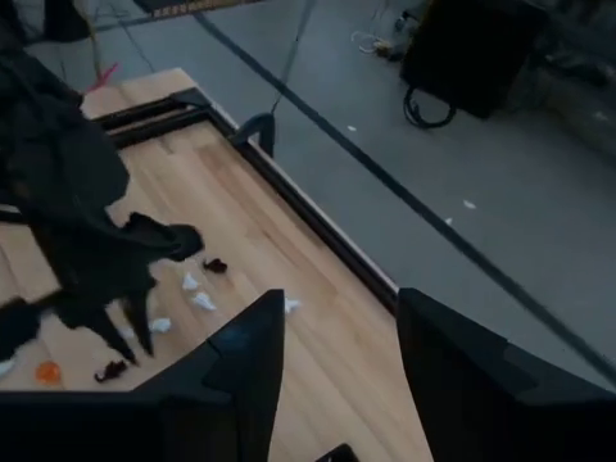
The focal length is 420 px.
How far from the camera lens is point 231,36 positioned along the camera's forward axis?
2.74 m

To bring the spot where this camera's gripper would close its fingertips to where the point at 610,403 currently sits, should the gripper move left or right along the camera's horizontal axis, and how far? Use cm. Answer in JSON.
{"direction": "right", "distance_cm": 2.2}

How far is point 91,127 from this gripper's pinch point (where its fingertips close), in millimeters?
243

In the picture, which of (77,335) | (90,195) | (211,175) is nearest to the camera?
(90,195)

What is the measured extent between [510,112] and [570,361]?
1.64 metres

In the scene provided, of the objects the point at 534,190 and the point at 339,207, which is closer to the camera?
the point at 339,207

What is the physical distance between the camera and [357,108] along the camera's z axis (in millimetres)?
2409

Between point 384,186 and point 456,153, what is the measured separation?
54.2 cm

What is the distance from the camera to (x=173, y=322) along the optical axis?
1.752 ft

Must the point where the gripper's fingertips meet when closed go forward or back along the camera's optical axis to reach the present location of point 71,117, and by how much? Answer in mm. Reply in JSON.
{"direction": "forward", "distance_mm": 163}

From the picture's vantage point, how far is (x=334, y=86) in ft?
8.28

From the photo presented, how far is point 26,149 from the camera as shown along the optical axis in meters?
0.25

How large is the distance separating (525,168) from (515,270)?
0.75m

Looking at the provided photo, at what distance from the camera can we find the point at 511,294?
1.72 meters

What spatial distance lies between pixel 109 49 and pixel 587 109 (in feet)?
9.61

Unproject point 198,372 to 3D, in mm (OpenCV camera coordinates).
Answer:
(-17, 21, 63)

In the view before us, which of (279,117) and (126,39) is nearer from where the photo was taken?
(279,117)

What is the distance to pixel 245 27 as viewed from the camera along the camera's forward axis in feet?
9.34

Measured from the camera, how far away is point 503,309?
1666mm

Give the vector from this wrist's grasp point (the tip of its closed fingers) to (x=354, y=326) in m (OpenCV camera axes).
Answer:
(0.055, 0.111, 0.462)

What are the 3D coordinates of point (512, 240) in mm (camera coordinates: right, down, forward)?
(930, 43, 1912)

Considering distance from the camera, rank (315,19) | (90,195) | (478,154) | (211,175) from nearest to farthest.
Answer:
(90,195) < (211,175) < (478,154) < (315,19)

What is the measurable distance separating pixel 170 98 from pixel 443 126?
6.417 ft

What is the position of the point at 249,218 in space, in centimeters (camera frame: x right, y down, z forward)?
(-9.3, -1.9, 66.3)

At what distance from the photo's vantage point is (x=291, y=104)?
235.2 cm

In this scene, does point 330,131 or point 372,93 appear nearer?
point 330,131

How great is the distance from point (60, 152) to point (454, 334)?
0.27m
